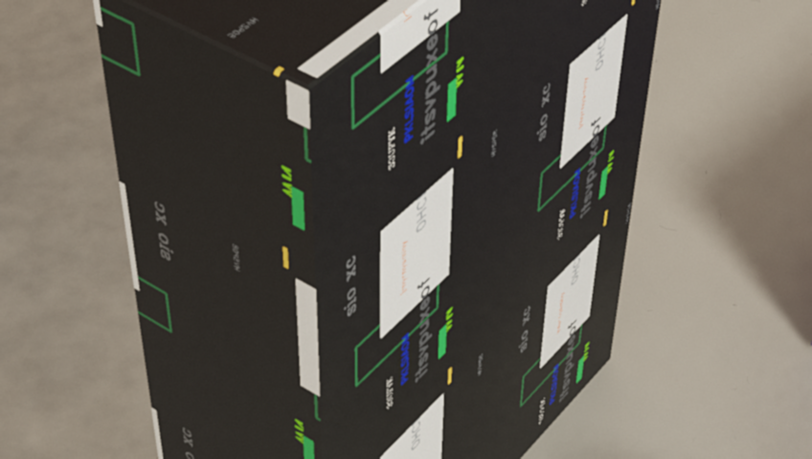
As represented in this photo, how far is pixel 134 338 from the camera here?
5.956 ft

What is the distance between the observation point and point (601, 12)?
45.4 centimetres

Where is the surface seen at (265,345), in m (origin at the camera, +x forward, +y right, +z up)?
(0.413, -0.036, -0.030)

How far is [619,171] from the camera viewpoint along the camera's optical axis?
1.702ft

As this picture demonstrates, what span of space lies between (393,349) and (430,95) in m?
0.08

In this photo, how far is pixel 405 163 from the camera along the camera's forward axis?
1.296 ft

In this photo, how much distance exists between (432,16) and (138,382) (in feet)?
4.72

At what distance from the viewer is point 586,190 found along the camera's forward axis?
0.50 meters

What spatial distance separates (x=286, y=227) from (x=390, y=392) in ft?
0.28

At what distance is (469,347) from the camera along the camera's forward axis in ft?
1.57

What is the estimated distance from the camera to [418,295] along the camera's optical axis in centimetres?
43.4

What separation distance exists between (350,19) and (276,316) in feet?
0.27

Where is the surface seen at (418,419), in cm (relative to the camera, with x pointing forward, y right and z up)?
(47.0, 0.4, -5.5)

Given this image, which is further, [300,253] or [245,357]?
[245,357]

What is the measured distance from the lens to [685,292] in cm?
62.0

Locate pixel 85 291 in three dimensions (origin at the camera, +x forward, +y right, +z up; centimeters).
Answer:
(186.9, -36.9, -7.1)

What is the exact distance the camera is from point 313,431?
0.42 m

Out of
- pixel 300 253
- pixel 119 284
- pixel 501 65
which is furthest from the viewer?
pixel 119 284

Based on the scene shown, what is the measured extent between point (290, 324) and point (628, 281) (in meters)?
0.25

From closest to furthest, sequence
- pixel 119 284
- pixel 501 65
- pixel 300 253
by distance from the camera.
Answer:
pixel 300 253
pixel 501 65
pixel 119 284

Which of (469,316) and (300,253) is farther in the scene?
(469,316)

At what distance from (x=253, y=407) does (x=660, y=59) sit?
1.170 feet
